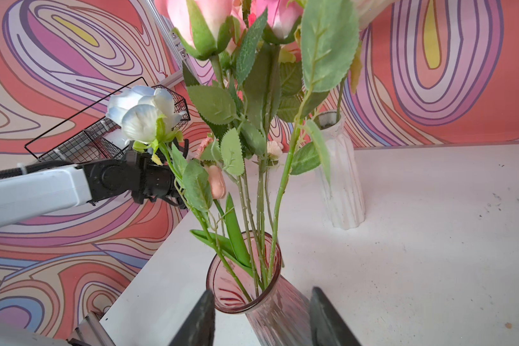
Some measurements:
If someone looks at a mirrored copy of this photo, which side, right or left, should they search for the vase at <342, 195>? left
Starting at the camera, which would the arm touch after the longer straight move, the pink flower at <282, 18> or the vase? the vase
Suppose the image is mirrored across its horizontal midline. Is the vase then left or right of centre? right
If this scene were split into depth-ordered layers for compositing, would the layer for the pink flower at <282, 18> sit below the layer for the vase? no
